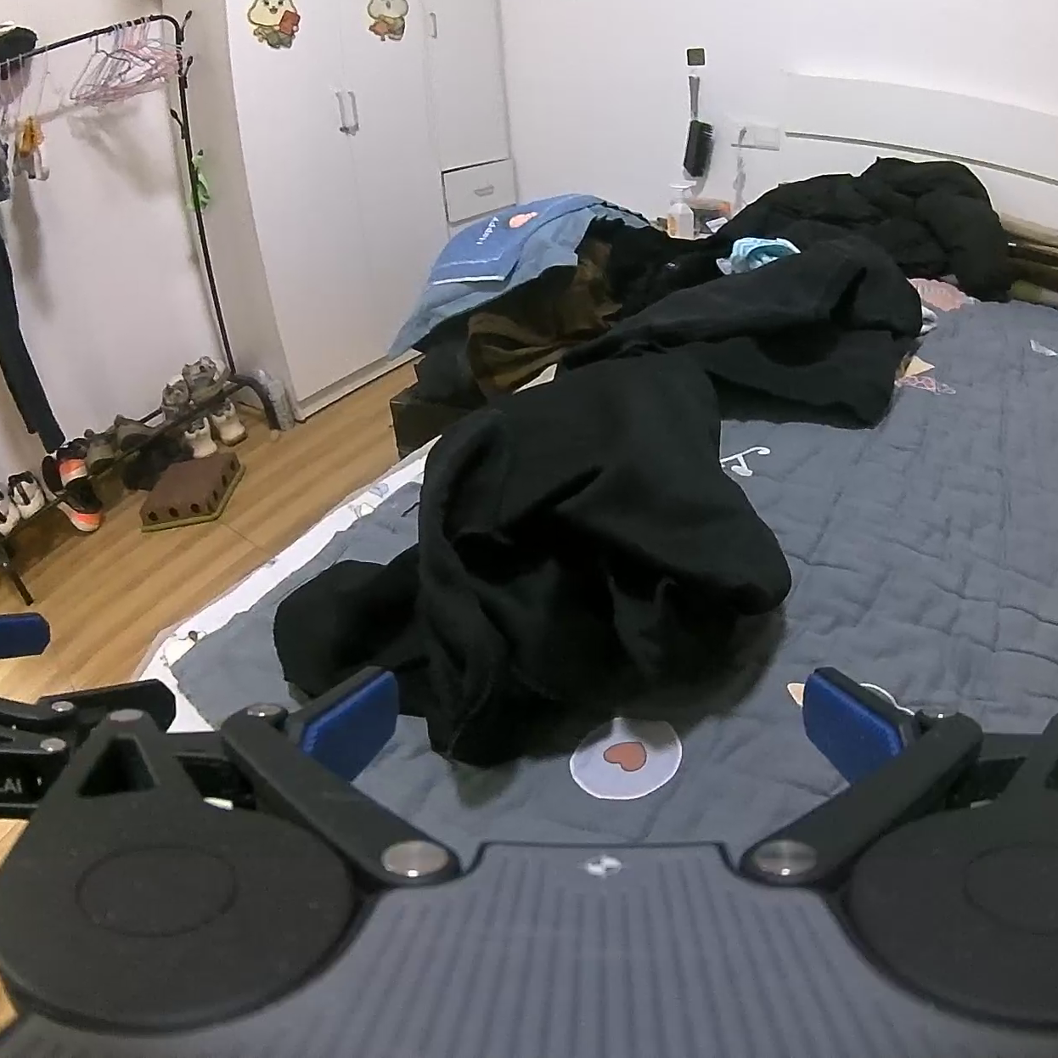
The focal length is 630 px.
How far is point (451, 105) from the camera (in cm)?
185.0
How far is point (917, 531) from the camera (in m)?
0.56
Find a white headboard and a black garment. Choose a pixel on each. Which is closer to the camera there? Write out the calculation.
White headboard: at (1043, 174), depth ≈ 121.2 cm
Black garment: at (590, 554), depth ≈ 38.2 cm
Depths: 38.2 < 121.2
Closer: black garment
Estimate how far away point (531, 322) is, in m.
1.11
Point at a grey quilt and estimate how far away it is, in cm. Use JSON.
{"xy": [991, 561], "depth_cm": 51.8}
